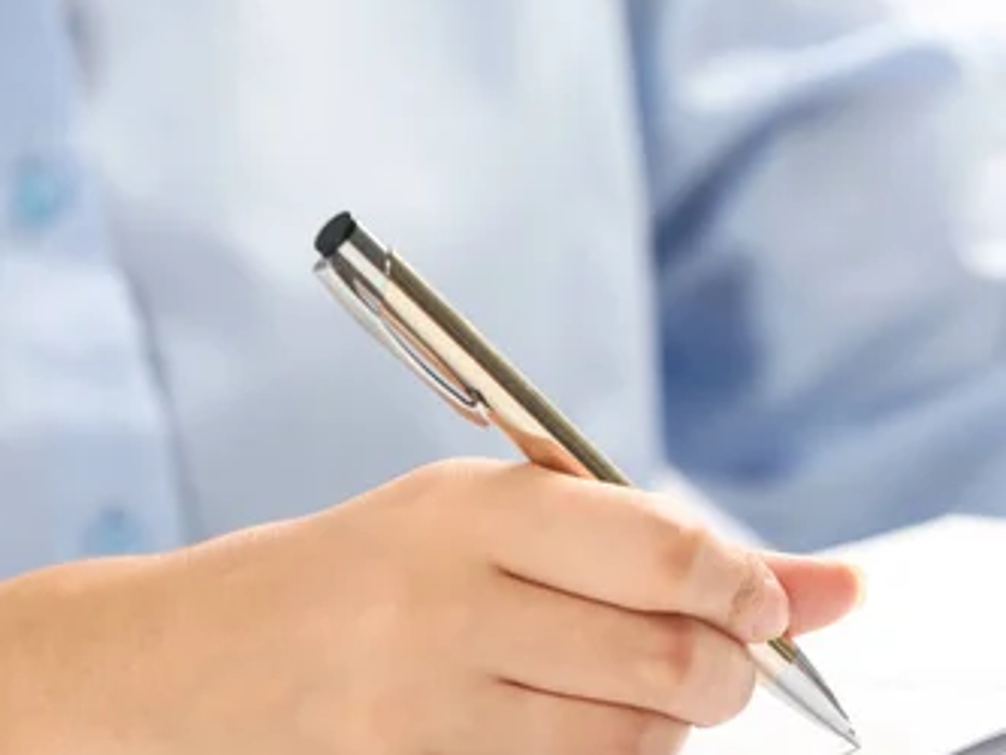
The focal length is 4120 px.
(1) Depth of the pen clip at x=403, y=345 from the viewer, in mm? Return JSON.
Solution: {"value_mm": 721}
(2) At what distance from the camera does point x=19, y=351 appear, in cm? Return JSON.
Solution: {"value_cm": 103.2}
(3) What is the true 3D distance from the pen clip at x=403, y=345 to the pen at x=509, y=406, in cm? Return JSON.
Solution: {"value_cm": 2.1}
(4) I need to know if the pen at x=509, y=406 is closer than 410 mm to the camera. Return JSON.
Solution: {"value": false}
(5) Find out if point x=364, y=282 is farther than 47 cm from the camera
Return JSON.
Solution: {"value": true}
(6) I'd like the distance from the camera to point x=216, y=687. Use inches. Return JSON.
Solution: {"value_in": 28.9}
